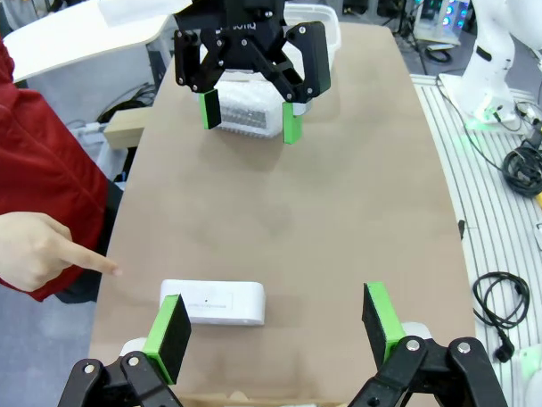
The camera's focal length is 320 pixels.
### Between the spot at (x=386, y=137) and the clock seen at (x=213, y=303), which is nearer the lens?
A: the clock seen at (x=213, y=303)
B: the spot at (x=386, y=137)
A: the clock seen at (x=213, y=303)

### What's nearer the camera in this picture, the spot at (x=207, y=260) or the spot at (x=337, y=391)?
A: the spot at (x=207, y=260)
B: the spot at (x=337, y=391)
B: the spot at (x=337, y=391)

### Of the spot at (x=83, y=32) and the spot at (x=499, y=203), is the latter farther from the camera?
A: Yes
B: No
B: No

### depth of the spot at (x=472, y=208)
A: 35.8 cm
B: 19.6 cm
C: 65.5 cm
C: 65.5 cm

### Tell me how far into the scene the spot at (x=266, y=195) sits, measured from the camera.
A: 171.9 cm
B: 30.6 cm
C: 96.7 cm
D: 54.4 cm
D: 54.4 cm

